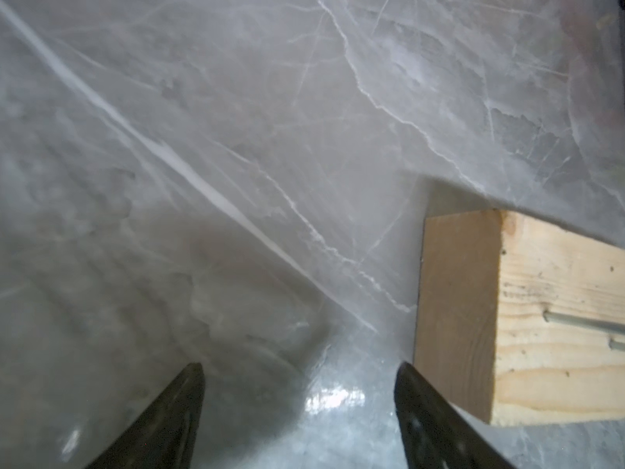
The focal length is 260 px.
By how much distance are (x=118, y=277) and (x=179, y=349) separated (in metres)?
0.03

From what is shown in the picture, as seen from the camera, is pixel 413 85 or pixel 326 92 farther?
pixel 413 85

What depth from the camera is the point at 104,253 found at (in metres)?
0.09

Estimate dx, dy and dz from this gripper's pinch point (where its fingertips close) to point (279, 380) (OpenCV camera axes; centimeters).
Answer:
(-0.9, 0.7, 1.4)

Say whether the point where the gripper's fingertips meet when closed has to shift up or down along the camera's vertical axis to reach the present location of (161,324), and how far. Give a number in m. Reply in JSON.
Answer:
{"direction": "up", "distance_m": 0.018}

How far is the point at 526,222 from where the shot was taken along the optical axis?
117 millimetres

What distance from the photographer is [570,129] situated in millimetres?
213

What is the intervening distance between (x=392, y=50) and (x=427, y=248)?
10.3 cm

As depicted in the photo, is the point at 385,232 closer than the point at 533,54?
Yes

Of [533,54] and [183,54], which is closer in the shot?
[183,54]

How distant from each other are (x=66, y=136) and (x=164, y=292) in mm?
60

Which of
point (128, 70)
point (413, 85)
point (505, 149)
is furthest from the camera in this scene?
point (505, 149)

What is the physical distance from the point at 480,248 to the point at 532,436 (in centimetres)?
14.0

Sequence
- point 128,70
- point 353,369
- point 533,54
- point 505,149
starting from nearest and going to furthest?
point 128,70
point 353,369
point 505,149
point 533,54

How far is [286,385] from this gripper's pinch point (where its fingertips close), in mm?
19

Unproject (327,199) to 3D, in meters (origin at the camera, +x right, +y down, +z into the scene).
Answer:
(0.007, -0.016, 0.124)

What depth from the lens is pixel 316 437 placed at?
0.12 meters

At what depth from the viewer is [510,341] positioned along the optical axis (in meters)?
0.11

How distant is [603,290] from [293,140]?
16.7 cm

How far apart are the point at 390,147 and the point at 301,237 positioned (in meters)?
0.07

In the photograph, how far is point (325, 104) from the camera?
127 mm

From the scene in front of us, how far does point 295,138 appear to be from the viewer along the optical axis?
120 mm

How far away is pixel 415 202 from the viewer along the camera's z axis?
0.14 meters

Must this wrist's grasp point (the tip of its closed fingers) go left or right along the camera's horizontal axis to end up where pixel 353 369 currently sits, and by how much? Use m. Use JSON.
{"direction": "right", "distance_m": 0.024}

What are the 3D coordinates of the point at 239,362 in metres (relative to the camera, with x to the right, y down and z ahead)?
(-0.030, 0.048, 0.104)

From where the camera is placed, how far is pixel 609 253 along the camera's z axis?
143 mm

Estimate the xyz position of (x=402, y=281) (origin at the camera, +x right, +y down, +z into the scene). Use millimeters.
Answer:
(46, 23, 138)
